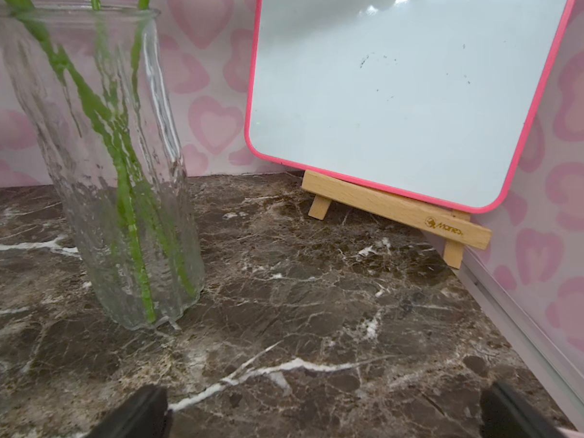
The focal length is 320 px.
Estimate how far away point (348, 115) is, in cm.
33.4
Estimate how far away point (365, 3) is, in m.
0.307
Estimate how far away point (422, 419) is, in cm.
20.7
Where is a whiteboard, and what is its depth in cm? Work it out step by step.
Pixel: (411, 24)
Edges: (253, 44), (549, 71)
Span in the image = √((549 − 253)² + (71 − 44)²) = 297 px
Physical span ≈ 28.1 cm
Distance from the camera = focal length × physical span ÷ span in the image = 320 × 28.1 ÷ 297 = 30.3 cm
